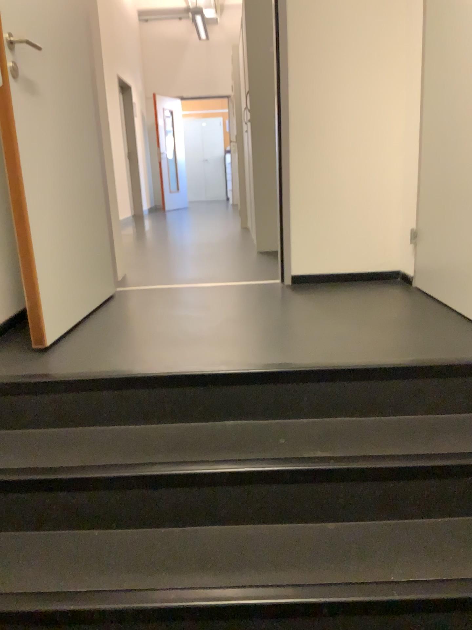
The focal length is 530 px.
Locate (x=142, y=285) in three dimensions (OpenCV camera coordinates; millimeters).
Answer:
(-511, -125, 2918)

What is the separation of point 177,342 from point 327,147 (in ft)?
4.43

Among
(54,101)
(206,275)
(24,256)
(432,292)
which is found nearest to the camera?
(24,256)

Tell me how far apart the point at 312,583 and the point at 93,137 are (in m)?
2.13

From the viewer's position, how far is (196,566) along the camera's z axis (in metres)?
1.28

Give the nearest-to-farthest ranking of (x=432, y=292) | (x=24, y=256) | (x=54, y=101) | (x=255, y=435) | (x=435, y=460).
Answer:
(x=435, y=460), (x=255, y=435), (x=24, y=256), (x=54, y=101), (x=432, y=292)

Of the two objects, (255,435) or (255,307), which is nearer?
(255,435)

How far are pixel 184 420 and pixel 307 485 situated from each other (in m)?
0.44

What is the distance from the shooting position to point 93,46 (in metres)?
2.47

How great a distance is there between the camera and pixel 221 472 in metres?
1.40

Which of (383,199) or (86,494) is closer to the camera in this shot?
(86,494)

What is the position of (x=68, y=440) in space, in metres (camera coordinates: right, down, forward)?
(-0.49, 0.39, 1.57)

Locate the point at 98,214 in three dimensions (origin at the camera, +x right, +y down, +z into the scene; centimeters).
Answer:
(-65, -45, 252)

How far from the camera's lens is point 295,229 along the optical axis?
2.72 metres

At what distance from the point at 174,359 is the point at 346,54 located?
1757 millimetres

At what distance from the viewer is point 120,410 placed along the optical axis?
5.40 feet

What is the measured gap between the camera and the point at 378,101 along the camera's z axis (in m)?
2.58

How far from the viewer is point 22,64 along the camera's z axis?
1774 millimetres

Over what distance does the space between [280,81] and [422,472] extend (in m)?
1.89

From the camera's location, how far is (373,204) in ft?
8.91

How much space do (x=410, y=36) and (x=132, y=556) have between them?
246 centimetres

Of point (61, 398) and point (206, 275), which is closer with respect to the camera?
point (61, 398)

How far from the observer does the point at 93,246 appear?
2453 mm
